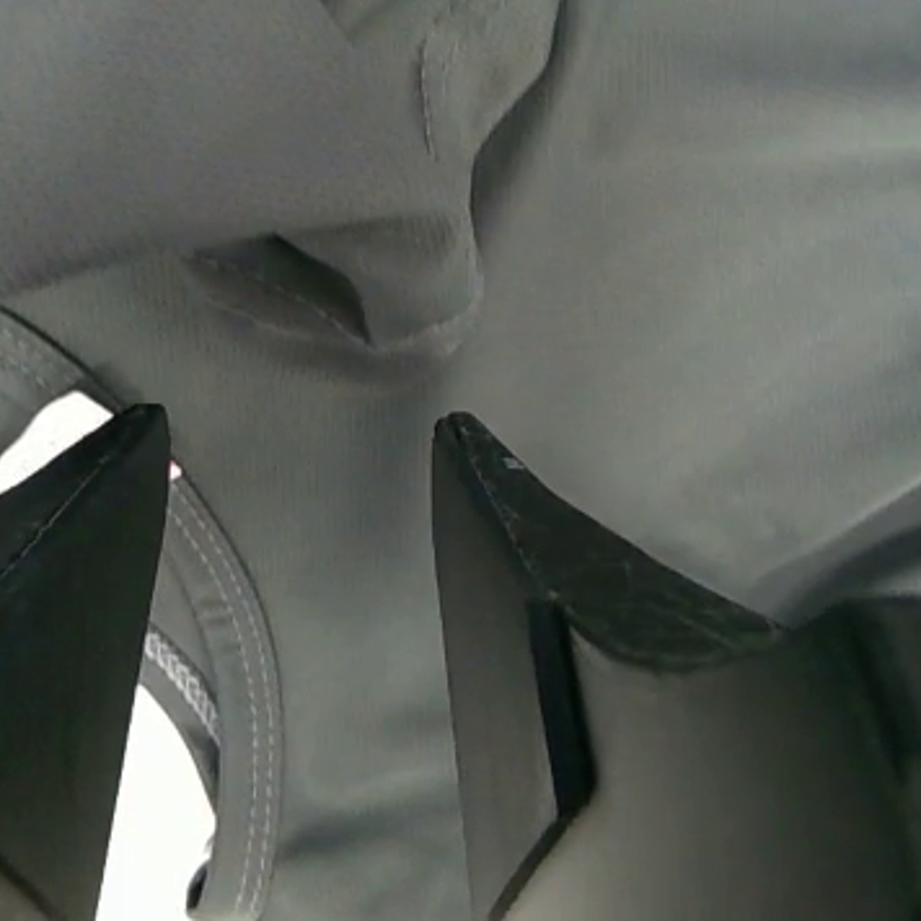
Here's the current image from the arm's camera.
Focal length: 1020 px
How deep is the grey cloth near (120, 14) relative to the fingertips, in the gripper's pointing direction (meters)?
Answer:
About 0.018 meters
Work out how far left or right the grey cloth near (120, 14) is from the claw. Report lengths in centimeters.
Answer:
1.9 centimeters left
